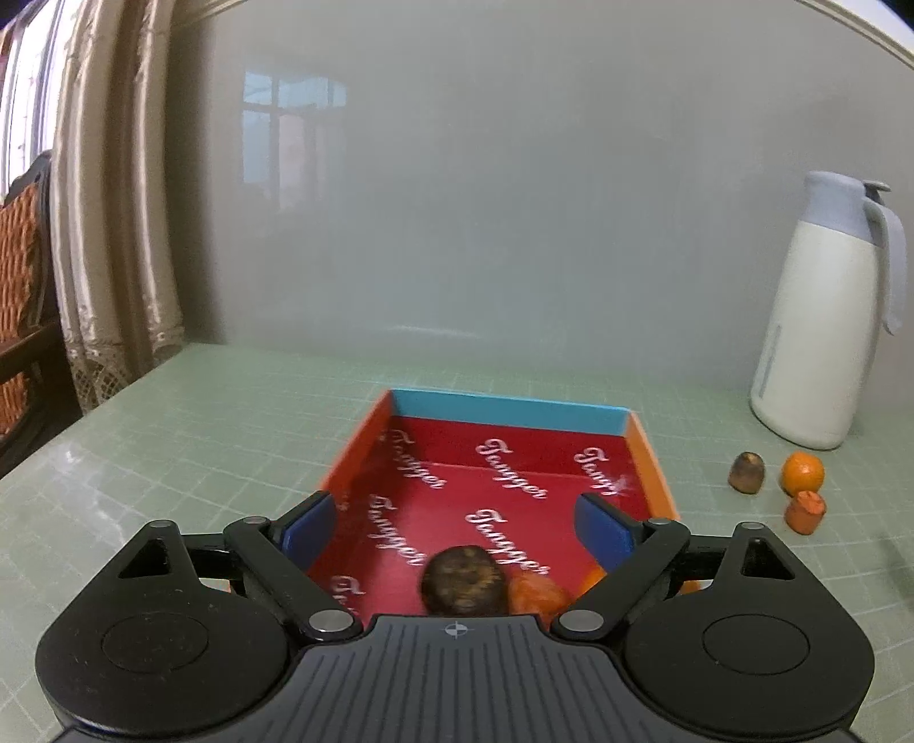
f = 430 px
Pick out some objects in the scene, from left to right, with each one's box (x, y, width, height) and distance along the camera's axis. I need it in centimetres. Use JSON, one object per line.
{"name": "red box", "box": [309, 389, 369, 233], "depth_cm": 29.8}
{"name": "dark brown round fruit", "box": [420, 545, 88, 72], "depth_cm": 18.4}
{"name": "small brown nut", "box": [728, 452, 37, 42], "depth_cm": 26.8}
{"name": "orange fruit", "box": [781, 451, 44, 46], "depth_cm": 24.8}

